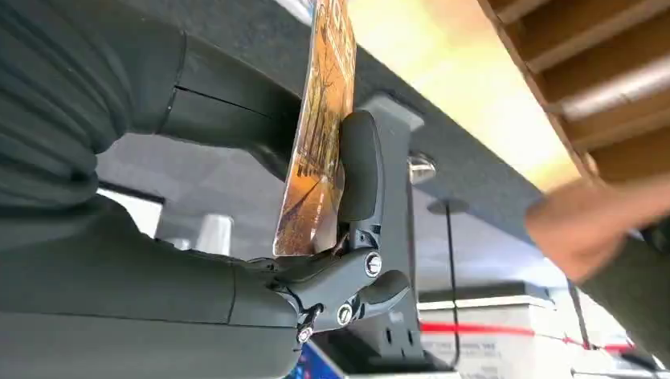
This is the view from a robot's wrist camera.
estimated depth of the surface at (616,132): 16.1 cm
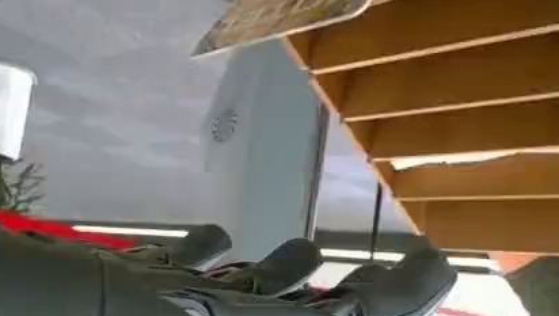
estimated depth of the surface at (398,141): 24.3 cm
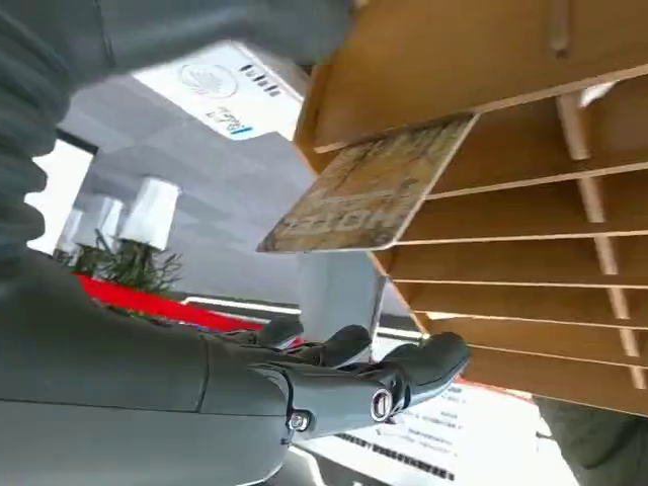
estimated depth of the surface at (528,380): 22.5 cm
